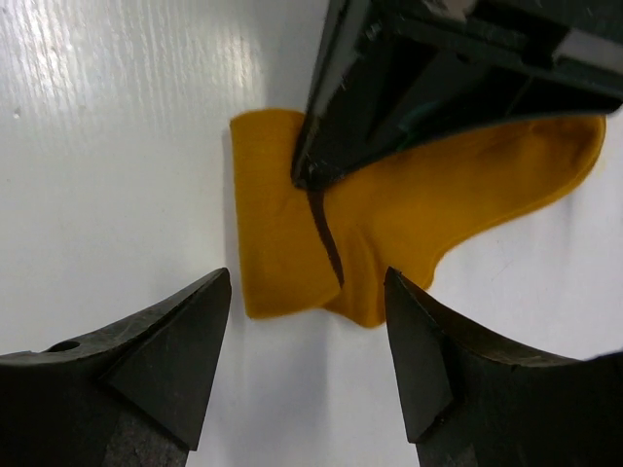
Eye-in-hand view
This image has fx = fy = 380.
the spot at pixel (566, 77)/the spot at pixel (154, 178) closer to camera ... The spot at pixel (566, 77).
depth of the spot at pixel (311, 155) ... 14.9 cm.
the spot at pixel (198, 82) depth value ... 15.9 cm.
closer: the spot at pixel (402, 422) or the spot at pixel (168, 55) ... The spot at pixel (168, 55).
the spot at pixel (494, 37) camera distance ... 10.5 cm.
